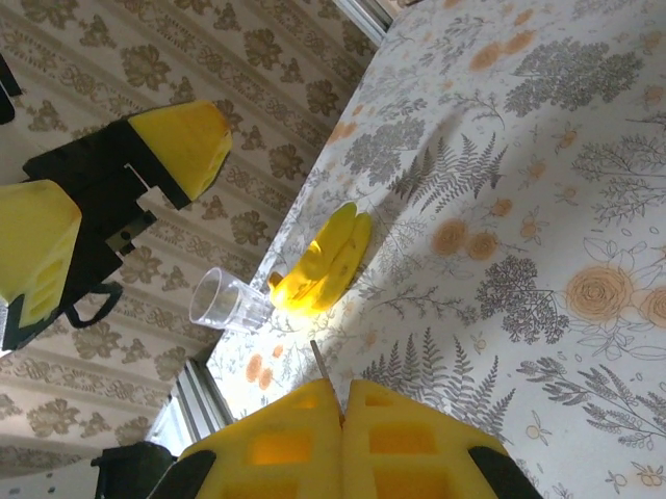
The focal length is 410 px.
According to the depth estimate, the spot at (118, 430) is 71 centimetres from the camera.
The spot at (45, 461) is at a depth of 66 centimetres.
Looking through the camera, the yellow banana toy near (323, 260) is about 46 centimetres away.
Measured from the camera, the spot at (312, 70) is 75 centimetres away.
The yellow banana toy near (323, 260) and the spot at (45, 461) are 61 centimetres apart.
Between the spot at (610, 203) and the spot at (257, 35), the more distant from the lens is the spot at (257, 35).
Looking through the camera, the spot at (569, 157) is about 34 centimetres away.
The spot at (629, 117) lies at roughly 31 centimetres from the camera.
